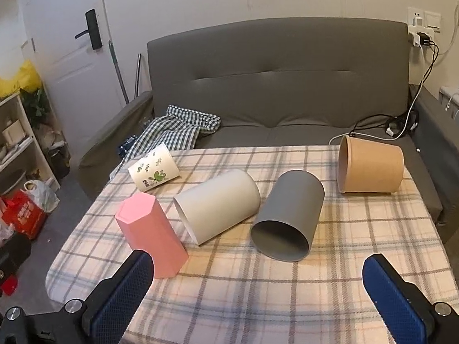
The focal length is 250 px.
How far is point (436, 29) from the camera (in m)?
0.755
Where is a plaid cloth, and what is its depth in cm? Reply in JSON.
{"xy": [237, 310], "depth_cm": 24.5}
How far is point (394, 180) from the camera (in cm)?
32.7
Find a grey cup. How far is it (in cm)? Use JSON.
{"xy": [296, 205], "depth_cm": 27.5}
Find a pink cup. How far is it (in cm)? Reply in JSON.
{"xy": [142, 220], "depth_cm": 24.1}
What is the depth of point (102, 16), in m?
0.984
